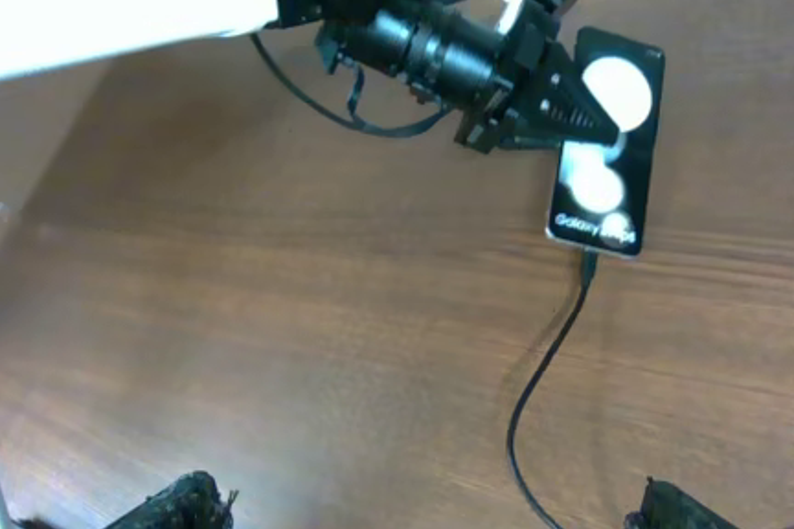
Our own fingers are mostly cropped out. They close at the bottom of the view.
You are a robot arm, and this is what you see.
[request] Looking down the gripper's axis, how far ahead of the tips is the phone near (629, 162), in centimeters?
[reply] 35.0
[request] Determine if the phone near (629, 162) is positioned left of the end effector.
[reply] nope
